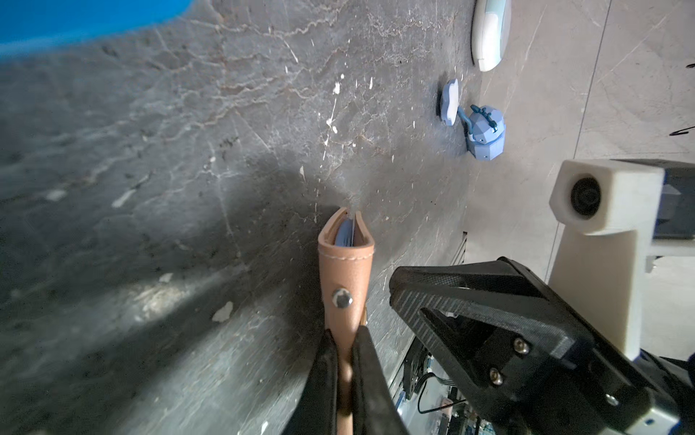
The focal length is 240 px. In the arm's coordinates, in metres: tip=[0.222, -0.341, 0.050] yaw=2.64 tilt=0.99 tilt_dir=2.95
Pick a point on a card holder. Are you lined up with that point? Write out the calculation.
Card holder: pixel (346, 274)
Going straight down, the gripper lands at: (273, 309)
Offset right in the image ≈ -0.006 m (measured parallel to the ground, though from here the point appears right of the landing spot)
Offset up in the image ≈ 0.031 m
Image right, in the arm's axes = (cos(yaw), sin(yaw)) = (cos(2.64), sin(2.64)) = (-0.877, 0.481)
Image up, in the arm's axes = (-sin(yaw), cos(yaw)) = (-0.481, -0.877)
Move = offset right × image right + offset up × image up = -0.006 × (-0.877, 0.481) + 0.031 × (-0.481, -0.877) = (-0.010, -0.030) m
Goal = tip + move = (0.222, -0.341) + (-0.010, -0.030) = (0.212, -0.371) m
Length of the move = √((-0.010)² + (-0.030)²) = 0.032 m
Lined up (within 0.02 m)? 0.032 ≥ 0.02, so no
